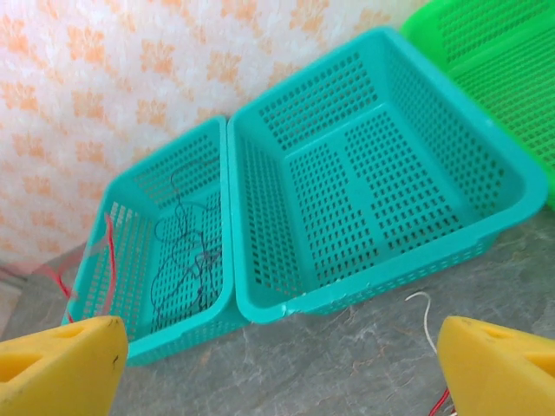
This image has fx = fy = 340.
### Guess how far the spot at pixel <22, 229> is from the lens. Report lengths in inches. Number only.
27.8

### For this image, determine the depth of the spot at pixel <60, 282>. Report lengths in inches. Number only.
26.7

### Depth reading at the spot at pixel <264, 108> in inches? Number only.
20.2

